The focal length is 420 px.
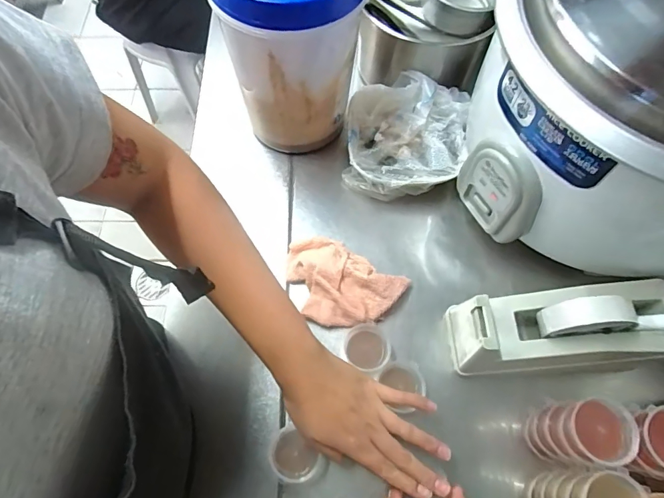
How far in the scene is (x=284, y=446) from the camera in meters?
0.431

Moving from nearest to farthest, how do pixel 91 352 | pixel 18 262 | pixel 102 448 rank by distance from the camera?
1. pixel 18 262
2. pixel 91 352
3. pixel 102 448

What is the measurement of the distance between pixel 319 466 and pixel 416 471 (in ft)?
0.332

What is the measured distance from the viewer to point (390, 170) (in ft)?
1.762

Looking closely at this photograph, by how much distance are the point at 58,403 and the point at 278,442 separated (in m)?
0.283

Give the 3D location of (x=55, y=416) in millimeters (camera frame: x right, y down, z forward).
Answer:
(-126, 77, 190)

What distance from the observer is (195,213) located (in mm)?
366

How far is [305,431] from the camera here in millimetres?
385

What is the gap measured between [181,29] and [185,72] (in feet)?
0.377

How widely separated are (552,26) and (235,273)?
0.338 metres

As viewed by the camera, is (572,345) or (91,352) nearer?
(91,352)

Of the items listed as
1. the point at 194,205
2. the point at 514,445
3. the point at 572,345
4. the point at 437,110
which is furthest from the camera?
the point at 437,110

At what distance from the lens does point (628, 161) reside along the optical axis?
0.321m

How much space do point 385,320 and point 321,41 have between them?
0.307 meters

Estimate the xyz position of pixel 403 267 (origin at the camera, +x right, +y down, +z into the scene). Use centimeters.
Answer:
(8.9, 2.3, 53.0)

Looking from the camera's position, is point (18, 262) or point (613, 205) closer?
point (18, 262)

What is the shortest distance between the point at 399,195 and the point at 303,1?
10.23 inches

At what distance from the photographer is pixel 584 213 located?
0.443 metres

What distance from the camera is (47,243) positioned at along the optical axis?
0.647 feet

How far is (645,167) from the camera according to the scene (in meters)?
0.317

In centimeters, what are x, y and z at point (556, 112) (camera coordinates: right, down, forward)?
(17.8, -10.8, 34.2)

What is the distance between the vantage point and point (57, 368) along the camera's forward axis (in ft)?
0.613

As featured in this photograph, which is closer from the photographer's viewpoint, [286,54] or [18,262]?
[18,262]
